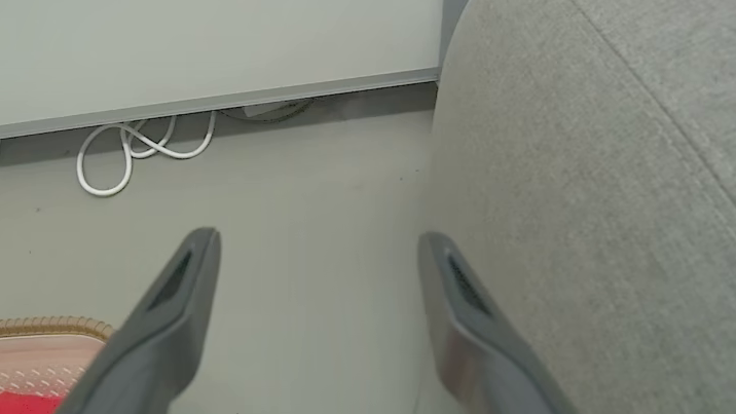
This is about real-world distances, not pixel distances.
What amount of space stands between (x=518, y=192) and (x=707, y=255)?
0.094 meters

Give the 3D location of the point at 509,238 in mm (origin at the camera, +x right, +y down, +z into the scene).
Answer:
(65, 15, 241)

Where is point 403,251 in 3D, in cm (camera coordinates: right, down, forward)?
(3.8, 5.0, 57.2)

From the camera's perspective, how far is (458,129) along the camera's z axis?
32.3cm

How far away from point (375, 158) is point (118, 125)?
390 mm

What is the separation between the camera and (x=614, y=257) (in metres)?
0.170

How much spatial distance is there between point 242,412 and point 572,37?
0.397 metres

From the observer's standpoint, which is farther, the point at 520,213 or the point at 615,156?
the point at 520,213

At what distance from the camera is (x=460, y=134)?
0.323 m

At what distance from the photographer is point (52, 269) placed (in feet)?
1.839

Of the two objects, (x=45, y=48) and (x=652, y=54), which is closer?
(x=652, y=54)

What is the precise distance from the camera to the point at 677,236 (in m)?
0.153

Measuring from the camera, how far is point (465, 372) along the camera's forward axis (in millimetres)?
79

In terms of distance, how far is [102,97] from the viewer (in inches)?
24.62

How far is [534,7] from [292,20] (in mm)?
398

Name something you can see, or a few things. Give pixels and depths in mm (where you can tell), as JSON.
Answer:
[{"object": "coiled white cable", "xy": [133, 153]}, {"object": "seat", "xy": [697, 161], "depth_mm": 159}]

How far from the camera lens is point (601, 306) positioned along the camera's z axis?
0.170 metres

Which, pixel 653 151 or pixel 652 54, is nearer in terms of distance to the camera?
pixel 653 151
